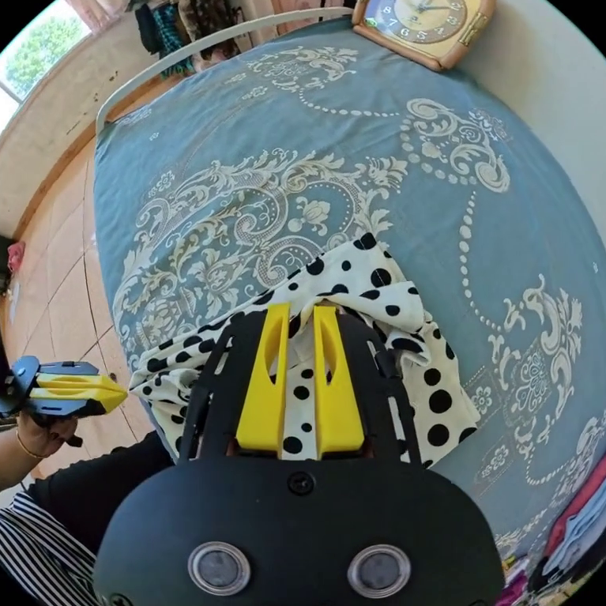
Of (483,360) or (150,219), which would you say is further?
(150,219)

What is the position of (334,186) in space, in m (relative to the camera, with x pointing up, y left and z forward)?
(0.161, -0.043, 0.280)

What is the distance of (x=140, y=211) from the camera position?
312 mm

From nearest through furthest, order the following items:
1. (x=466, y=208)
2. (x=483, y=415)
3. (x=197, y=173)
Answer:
(x=483, y=415), (x=466, y=208), (x=197, y=173)

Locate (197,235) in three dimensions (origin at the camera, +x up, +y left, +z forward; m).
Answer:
(0.097, 0.149, 0.287)

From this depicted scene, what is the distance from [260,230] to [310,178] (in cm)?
10.4

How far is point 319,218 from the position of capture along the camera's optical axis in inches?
10.78

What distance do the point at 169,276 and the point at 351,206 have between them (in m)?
0.27

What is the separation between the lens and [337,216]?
272 millimetres

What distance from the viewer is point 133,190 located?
325 millimetres

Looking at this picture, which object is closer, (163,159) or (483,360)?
(483,360)

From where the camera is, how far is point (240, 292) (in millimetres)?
267

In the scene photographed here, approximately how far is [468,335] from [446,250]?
0.11 meters

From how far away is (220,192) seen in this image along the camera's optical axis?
29.7 cm

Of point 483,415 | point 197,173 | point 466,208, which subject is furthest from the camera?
point 197,173

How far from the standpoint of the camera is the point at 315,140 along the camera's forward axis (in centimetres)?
29.8

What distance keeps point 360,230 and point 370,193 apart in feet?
0.20

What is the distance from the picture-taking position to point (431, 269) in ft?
0.81

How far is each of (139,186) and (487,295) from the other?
1.984 feet

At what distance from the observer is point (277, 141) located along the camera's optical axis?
1.001 ft

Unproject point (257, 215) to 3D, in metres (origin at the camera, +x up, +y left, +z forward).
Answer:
(0.119, 0.062, 0.283)

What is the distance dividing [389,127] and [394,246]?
9.12 inches

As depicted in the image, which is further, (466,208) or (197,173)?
(197,173)
